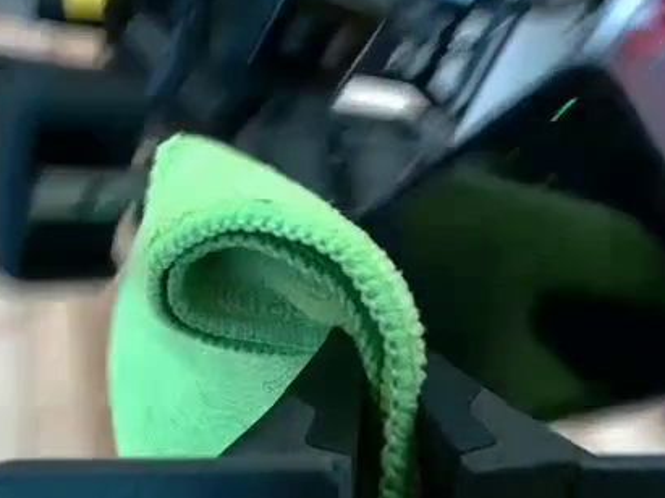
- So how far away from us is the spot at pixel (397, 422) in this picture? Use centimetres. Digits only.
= 7.5
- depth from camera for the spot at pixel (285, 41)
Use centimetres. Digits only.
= 17.5
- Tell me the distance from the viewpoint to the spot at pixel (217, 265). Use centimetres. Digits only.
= 10.6
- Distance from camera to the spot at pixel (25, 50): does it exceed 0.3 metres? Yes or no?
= Yes
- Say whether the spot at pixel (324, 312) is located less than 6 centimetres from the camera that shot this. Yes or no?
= No
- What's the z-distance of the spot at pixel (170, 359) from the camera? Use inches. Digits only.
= 4.4
